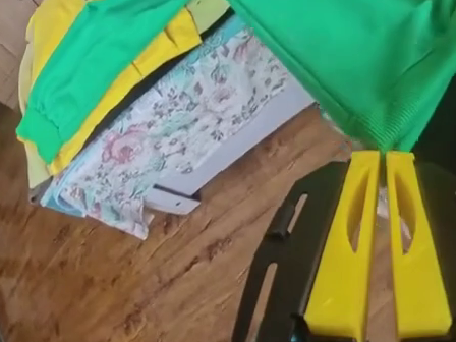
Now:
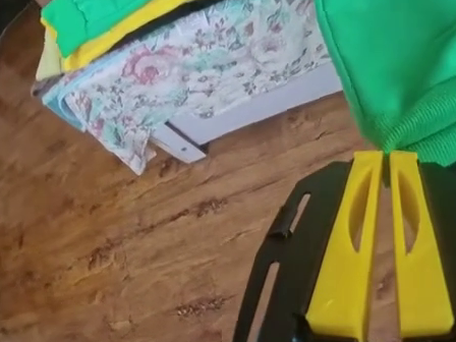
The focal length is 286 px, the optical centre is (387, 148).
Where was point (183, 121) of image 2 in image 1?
[169, 180]
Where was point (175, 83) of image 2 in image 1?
[150, 153]
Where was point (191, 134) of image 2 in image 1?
[181, 189]
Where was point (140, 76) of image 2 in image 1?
[119, 157]
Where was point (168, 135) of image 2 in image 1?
[160, 196]
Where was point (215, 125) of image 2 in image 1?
[199, 175]
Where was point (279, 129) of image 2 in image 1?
[258, 161]
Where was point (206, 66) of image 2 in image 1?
[172, 131]
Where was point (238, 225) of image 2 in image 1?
[246, 258]
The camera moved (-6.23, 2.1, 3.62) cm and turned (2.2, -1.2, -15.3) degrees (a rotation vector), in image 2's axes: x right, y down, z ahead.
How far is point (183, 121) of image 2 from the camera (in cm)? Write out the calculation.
In image 1: (169, 180)
Lens distortion: too large to triangulate
Depth: about 57.7 cm
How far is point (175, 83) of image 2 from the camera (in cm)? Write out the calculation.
In image 1: (150, 153)
Lens distortion: too large to triangulate
Depth: about 41.8 cm
